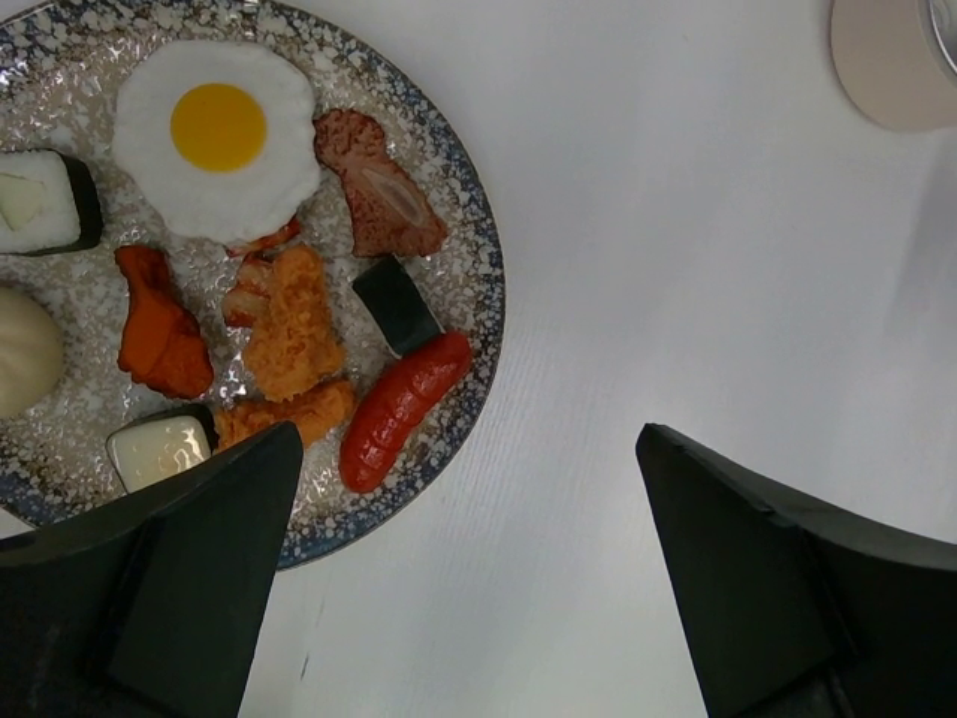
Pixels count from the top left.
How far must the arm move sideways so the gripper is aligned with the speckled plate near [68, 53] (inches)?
Left: 7.0 inches.
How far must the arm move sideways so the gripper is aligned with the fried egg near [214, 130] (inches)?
Left: 4.5 inches.
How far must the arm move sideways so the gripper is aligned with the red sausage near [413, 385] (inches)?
Left: 1.2 inches.
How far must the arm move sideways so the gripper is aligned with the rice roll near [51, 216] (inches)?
Left: 7.1 inches.
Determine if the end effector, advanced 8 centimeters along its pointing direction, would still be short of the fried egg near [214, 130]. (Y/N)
Y.
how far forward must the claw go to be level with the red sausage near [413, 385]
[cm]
Around 8.8 centimeters.
